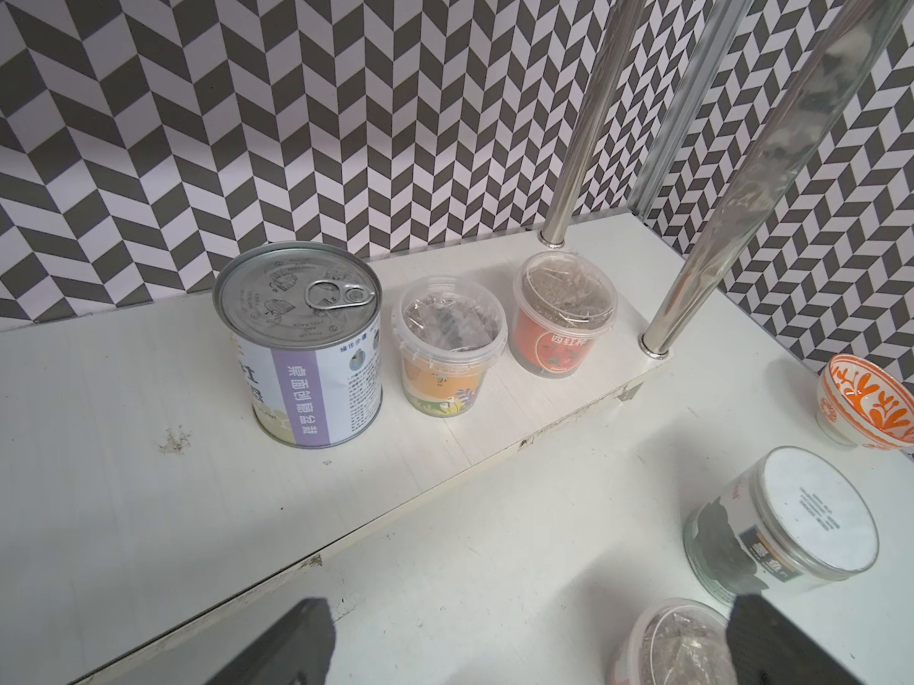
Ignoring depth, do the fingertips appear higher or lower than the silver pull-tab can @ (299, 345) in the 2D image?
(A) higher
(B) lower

B

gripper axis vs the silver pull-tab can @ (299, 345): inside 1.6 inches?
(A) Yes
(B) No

B

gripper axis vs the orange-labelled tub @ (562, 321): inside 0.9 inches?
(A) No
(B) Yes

A

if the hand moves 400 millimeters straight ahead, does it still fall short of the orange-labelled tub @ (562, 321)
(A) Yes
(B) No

B

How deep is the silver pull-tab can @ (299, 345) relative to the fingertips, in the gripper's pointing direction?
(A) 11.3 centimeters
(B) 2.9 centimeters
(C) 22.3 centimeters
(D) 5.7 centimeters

A

